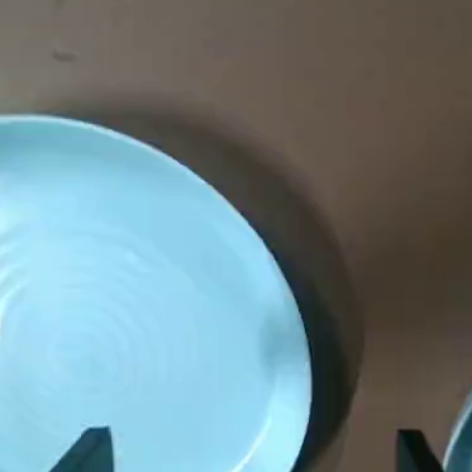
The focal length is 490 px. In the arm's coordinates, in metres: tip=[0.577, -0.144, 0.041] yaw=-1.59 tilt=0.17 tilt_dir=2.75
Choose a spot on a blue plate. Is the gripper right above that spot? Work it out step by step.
Blue plate: pixel (79, 285)
Spot straight below the gripper: (269, 374)
Offset right in the image: about -0.074 m
Offset up in the image: about 0.036 m
Image right, in the arm's axes = (cos(yaw), sin(yaw)) = (cos(-1.59), sin(-1.59)) = (-0.019, -1.000)
Image up, in the arm's axes = (-sin(yaw), cos(yaw)) = (1.000, -0.019)
Move = offset right * image right + offset up * image up = -0.074 * (-0.019, -1.000) + 0.036 * (1.000, -0.019) = (0.037, 0.073) m
Target = tip + move = (0.577, -0.144) + (0.037, 0.073) = (0.614, -0.071) m
Distance to move = sqrt(0.037^2 + 0.073^2) = 0.082 m
Lined up (within 0.02 m)? 0.082 >= 0.02, so no
